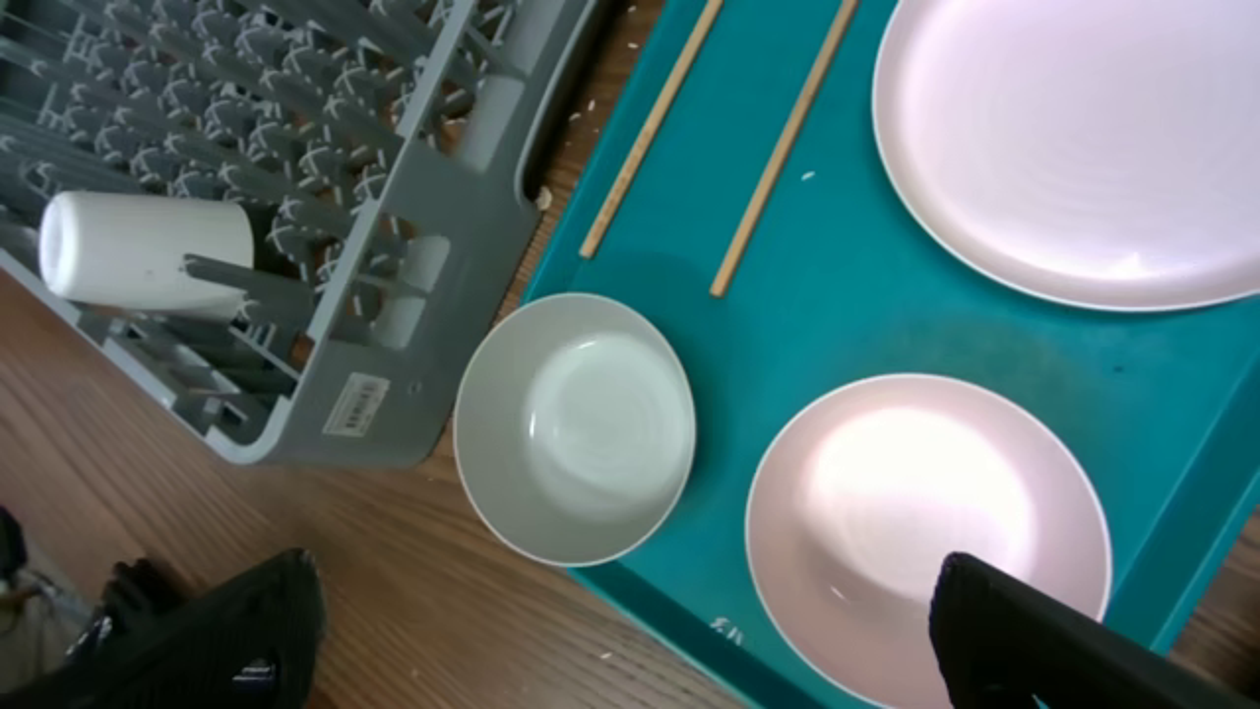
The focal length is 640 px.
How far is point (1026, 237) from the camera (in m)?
0.260
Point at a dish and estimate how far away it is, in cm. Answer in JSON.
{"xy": [575, 410], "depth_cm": 33.1}
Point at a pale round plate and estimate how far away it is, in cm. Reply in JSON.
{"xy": [912, 473], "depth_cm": 26.1}
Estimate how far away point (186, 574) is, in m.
0.434
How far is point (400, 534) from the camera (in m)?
0.372
